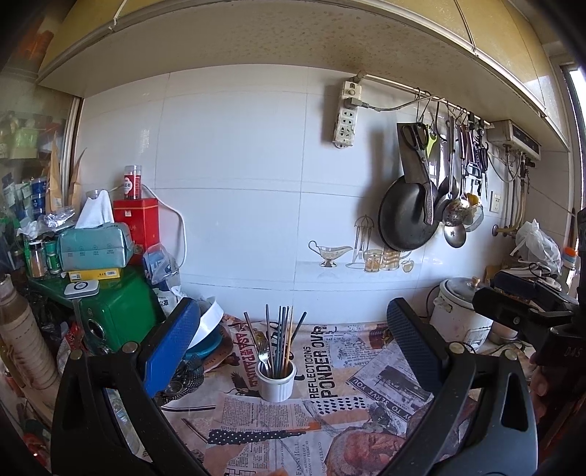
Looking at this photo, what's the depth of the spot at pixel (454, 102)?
roughly 531 millimetres

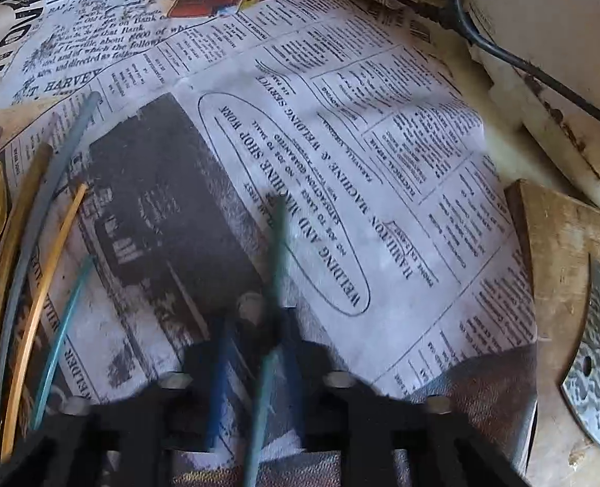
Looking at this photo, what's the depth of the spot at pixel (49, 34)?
roughly 168 millimetres

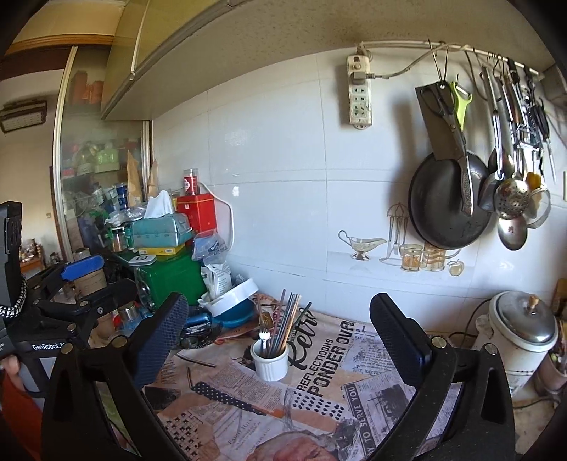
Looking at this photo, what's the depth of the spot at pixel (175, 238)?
roughly 664 millimetres

